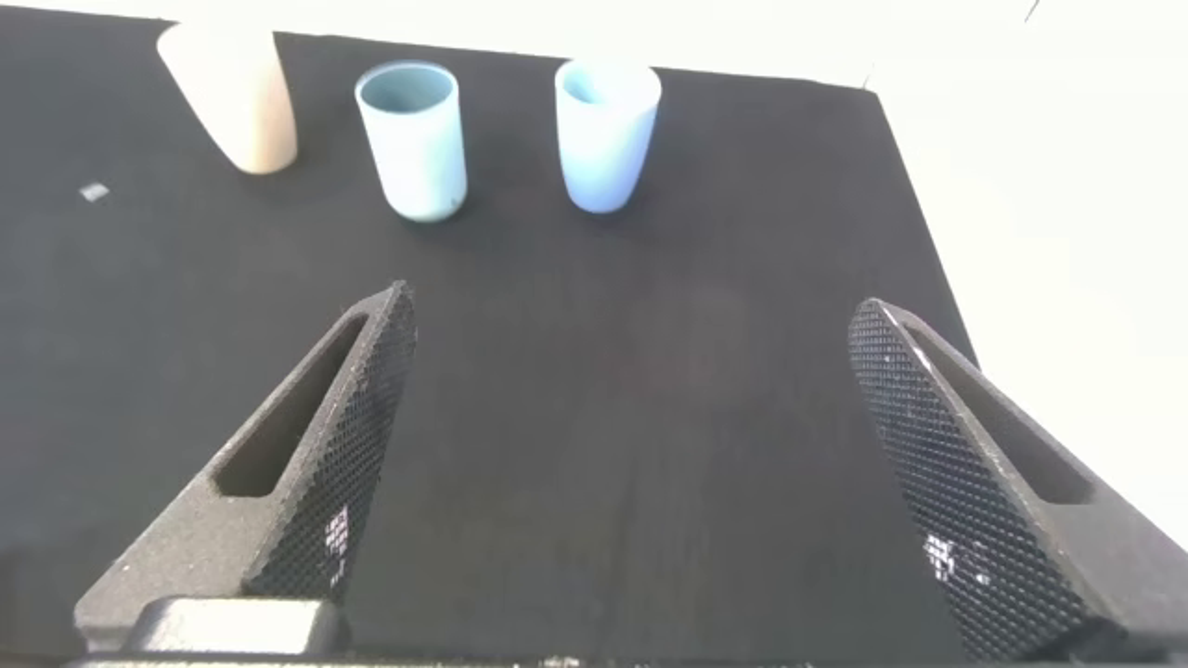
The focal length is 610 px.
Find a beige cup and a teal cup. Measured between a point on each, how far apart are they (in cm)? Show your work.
Beige cup: at (232, 93), depth ≈ 44.9 cm
Teal cup: at (413, 140), depth ≈ 42.2 cm
Gap across the image ≈ 15.1 cm
Depth gap = 44.9 − 42.2 = 2.7 cm
Distance = √(gap across the image² + depth gap²) = √(15.1² + 2.7²) = 15.3 cm
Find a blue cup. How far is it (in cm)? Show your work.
Pixel: (606, 134)
Opposite edges: (608, 58), (608, 212)
Apparent span = 212 − 58 = 154 px
Real span ≈ 11.8 cm
Depth = focal length × real span ÷ apparent span = 610 × 11.8 ÷ 154 = 46.7 cm
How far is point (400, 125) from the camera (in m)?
0.410
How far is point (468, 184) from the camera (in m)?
0.525
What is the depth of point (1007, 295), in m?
0.479
